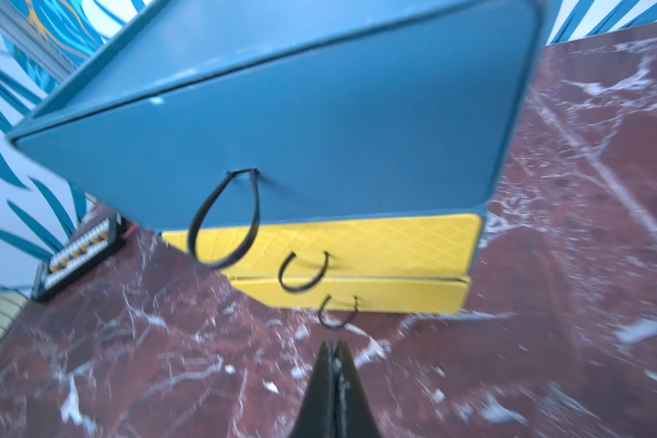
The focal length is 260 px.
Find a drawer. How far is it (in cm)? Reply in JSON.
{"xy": [385, 294], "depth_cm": 19.7}
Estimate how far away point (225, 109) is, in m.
0.08
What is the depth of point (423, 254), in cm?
14.1
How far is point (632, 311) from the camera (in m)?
0.19
